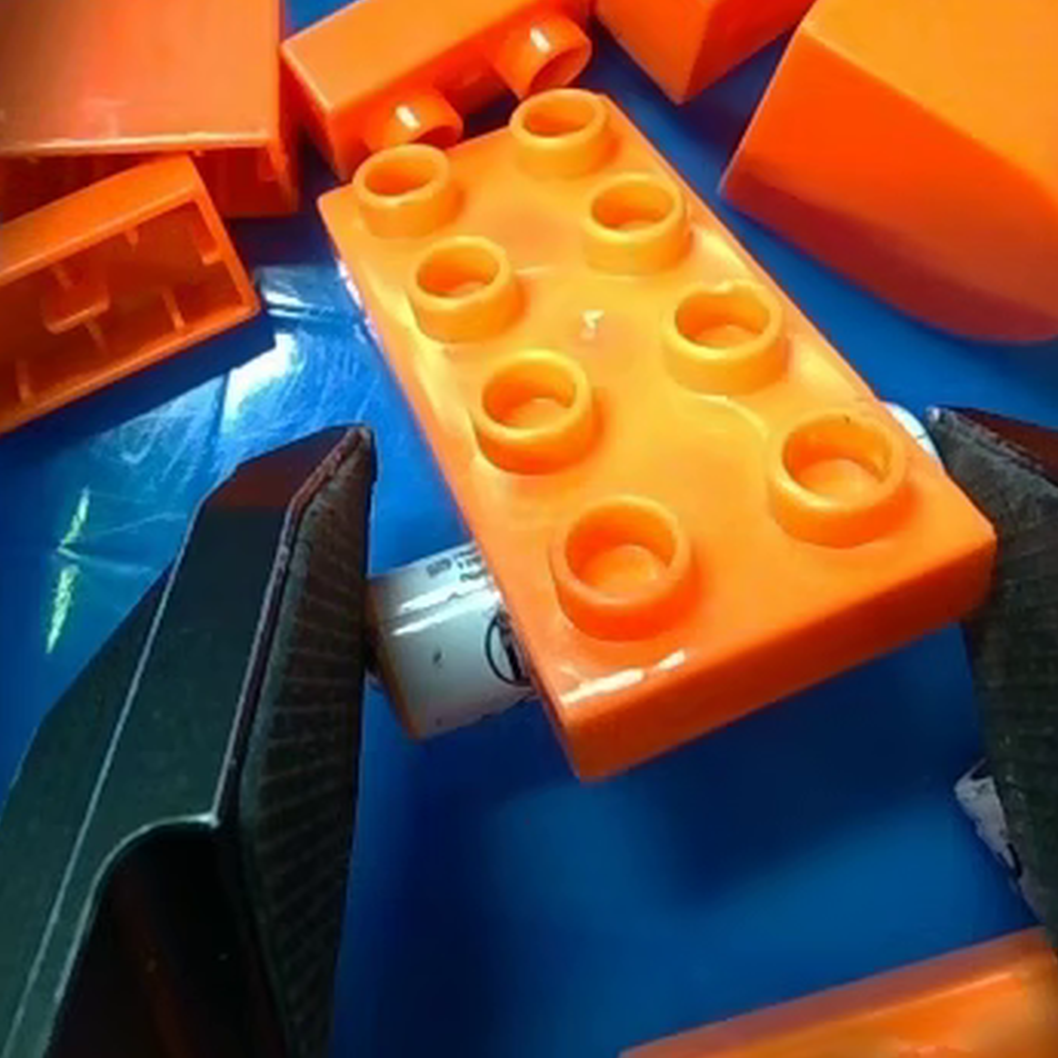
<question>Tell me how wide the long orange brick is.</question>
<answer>approx. 3.1 centimetres</answer>
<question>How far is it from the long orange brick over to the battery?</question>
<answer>approx. 2.1 centimetres</answer>
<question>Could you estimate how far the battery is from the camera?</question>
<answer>approx. 9.5 centimetres</answer>
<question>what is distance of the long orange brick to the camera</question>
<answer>approx. 8.9 centimetres</answer>
